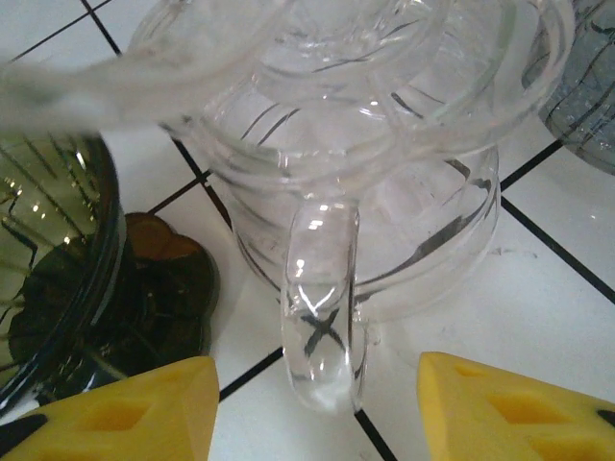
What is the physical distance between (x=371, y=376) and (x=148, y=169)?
158 millimetres

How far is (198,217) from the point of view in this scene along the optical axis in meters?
0.189

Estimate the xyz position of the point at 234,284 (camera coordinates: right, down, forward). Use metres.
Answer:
(-0.032, 0.022, 0.170)

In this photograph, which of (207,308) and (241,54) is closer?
(207,308)

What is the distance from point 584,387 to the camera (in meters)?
0.128

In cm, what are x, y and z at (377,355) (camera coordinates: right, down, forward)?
(2.7, 4.7, 14.6)

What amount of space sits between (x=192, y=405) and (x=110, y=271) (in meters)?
0.040

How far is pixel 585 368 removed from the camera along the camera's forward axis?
0.427ft

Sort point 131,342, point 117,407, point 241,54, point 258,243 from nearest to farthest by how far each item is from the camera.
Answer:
point 117,407 < point 131,342 < point 258,243 < point 241,54

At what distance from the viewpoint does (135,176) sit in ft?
0.685

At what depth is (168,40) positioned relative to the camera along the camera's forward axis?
0.241 m

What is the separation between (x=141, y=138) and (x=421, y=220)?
0.164 m

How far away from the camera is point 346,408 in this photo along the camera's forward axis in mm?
131

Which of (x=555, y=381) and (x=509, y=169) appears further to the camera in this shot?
(x=509, y=169)

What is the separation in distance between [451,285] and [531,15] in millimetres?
144

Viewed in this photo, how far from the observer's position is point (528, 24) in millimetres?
183

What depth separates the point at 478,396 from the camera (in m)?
0.068
